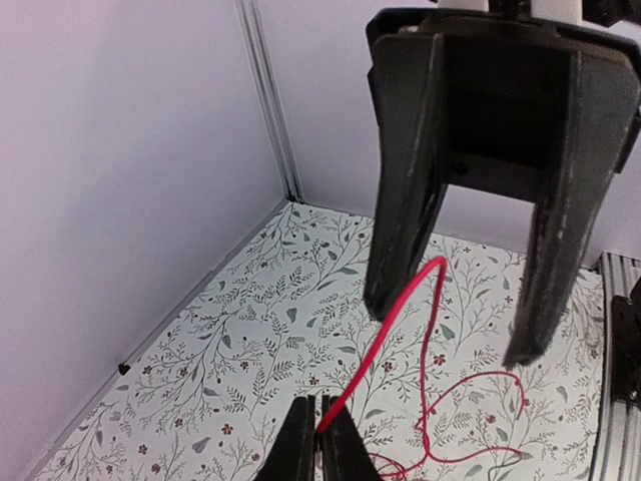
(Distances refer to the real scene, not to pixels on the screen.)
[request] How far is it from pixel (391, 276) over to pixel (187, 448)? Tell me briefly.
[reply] About 468 millimetres apart.
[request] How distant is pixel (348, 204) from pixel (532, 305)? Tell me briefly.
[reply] Around 747 millimetres, point to point.
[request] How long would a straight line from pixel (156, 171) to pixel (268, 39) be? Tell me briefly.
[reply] 354 millimetres
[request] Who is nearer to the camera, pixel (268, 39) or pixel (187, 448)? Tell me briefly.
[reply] Pixel (187, 448) is closer to the camera.
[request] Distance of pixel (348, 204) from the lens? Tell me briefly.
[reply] Roughly 808 millimetres from the viewpoint.
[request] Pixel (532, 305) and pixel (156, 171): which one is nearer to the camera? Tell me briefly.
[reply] Pixel (532, 305) is nearer the lens.
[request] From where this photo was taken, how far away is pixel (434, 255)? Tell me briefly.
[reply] Close to 602 millimetres.
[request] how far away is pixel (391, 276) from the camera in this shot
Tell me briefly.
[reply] Looks like 84 millimetres.
